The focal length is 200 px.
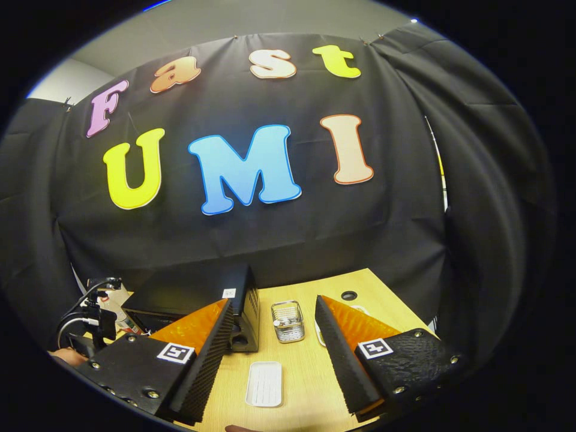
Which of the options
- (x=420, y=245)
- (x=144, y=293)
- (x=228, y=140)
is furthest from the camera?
(x=420, y=245)

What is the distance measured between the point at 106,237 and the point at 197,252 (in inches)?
16.72

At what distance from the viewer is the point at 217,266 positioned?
1.663ft

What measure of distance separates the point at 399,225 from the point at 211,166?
71.9cm

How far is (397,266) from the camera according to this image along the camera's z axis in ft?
2.225

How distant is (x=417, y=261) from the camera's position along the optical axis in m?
0.651

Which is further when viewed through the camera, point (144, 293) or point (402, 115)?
point (402, 115)

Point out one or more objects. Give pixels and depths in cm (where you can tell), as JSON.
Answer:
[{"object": "wire basket", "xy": [287, 321]}, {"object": "oven", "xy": [195, 294], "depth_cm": 36.8}, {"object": "white tray", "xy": [264, 384]}]

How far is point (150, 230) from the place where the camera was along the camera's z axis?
1.792ft

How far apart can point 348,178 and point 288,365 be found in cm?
63.8

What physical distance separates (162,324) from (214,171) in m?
0.511

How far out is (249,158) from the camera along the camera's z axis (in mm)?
556

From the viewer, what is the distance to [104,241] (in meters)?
0.503

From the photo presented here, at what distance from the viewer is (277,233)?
2.026ft

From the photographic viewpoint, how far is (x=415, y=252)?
0.660 meters

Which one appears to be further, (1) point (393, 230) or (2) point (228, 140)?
(1) point (393, 230)

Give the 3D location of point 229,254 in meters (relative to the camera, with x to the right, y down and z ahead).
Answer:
(-0.194, 0.145, 0.609)

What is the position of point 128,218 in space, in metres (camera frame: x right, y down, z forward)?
(-0.575, 0.007, 0.518)
